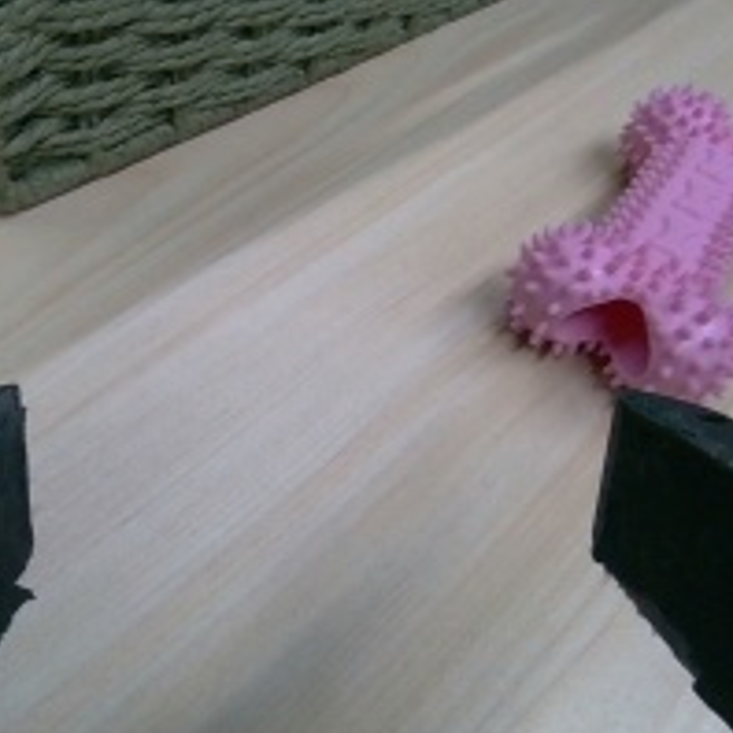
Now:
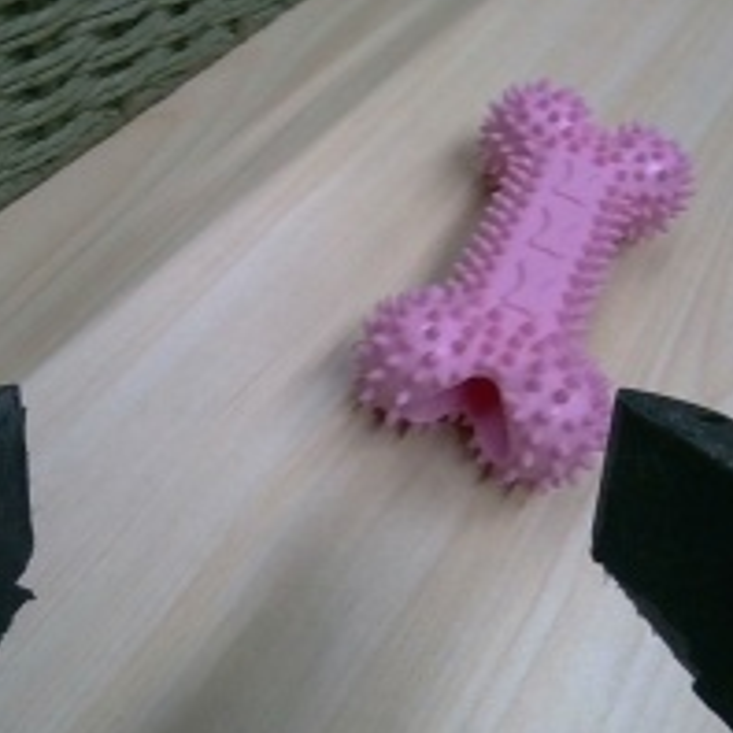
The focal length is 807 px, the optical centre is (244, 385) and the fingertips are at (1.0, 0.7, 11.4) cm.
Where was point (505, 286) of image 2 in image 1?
[651, 232]
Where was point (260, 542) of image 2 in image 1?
[411, 421]
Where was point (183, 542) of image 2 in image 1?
[339, 413]
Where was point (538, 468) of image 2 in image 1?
[675, 382]
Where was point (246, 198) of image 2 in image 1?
[408, 157]
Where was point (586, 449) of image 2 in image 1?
[722, 369]
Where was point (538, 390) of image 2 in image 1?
[682, 312]
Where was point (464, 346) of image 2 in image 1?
[615, 269]
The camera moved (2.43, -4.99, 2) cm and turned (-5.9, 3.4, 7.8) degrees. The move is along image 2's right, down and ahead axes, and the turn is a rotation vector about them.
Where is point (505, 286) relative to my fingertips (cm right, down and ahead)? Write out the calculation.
Same point in image 1: (651, 232)
Lens distortion: small
With the camera's turn undone = (651, 232) rotated by (5.9, -3.4, -7.8) degrees = (573, 98)
Disparity in y = 98 − 286 = -188 px
Pixels from centre = 98 − 385 = -287 px
Depth = (focal length × move down − pixels from centre × move ahead) ÷ disparity = (807 × (-4.99) − (-287) × 2) ÷ (-188) = (-4026.93 − (-574)) ÷ (-188) = -3452.93 ÷ (-188) = 18.4 cm
Right of the camera = (x − centre x) × depth ÷ focal length = (505 − 244) × 18.4 ÷ 807 = 6.0 cm
Down from the camera = (y − centre y) × depth ÷ focal length = (286 − 385) × 18.4 ÷ 807 = -2.3 cm
From the fingertips = (right, down, depth) − fingertips = (6.0, -2.3, 18.4) − (1.0, 0.7, 11.4) = (5.0, -3.0, 7.0) cm
Would closing now pinch that exact spot? no
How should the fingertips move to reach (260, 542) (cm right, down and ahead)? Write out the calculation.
Same point in image 1: (411, 421)
Lens distortion: small
With the camera's turn undone = (411, 421) rotated by (5.9, -3.4, -7.8) degrees = (360, 319)
Disparity in y = 319 − 542 = -223 px
Pixels from centre = 319 − 385 = -66 px
Depth = (focal length × move down − pixels from centre × move ahead) ÷ disparity = (807 × (-4.99) − (-66) × 2) ÷ (-223) = (-4026.93 − (-132)) ÷ (-223) = -3894.93 ÷ (-223) = 17.5 cm
Right of the camera = (x − centre x) × depth ÷ focal length = (260 − 244) × 17.5 ÷ 807 = 0.3 cm
Down from the camera = (y − centre y) × depth ÷ focal length = (542 − 385) × 17.5 ÷ 807 = 3.4 cm
From the fingertips = (right, down, depth) − fingertips = (0.3, 3.4, 17.5) − (1.0, 0.7, 11.4) = (-0.7, 2.7, 6.1) cm
Would closing now pinch that exact spot? no
